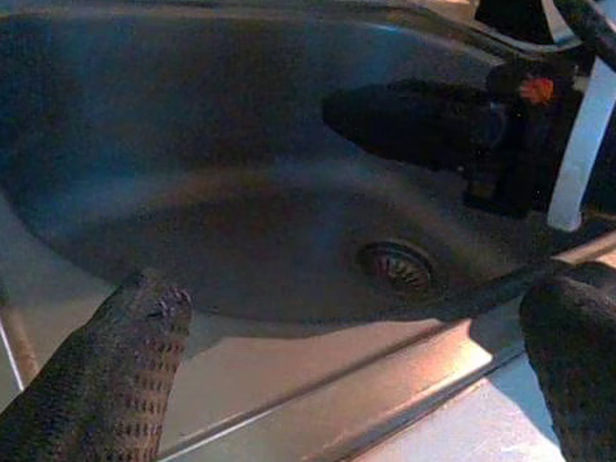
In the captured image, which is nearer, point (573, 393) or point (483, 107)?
point (573, 393)

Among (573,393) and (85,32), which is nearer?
(573,393)

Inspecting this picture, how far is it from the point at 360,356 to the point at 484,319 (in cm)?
4.5

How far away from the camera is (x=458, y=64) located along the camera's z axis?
21.09 inches

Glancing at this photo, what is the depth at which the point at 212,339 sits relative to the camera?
0.450ft

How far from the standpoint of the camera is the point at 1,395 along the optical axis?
114 mm

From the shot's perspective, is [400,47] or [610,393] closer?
[610,393]

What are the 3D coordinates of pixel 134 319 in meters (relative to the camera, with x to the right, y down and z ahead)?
(-0.026, 0.014, 0.079)

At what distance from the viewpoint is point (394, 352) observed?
144mm

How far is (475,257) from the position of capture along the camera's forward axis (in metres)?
0.522

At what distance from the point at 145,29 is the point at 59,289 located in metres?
0.316

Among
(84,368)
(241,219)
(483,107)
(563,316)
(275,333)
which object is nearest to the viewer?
(84,368)

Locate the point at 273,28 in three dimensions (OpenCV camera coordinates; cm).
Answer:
(-3.0, -17.8, 47.7)

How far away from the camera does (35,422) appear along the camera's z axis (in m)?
0.059

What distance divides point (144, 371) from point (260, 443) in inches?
1.96

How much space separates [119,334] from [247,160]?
1.508ft

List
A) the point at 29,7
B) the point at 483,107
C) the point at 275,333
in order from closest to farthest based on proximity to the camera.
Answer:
the point at 275,333
the point at 483,107
the point at 29,7

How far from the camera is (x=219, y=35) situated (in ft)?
1.467

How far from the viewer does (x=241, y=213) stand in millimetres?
499

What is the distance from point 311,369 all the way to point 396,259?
0.386 m

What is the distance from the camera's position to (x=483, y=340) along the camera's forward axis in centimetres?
15.4

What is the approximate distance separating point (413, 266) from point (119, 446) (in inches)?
18.08

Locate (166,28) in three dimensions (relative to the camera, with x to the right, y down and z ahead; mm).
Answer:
(-109, -155, 416)
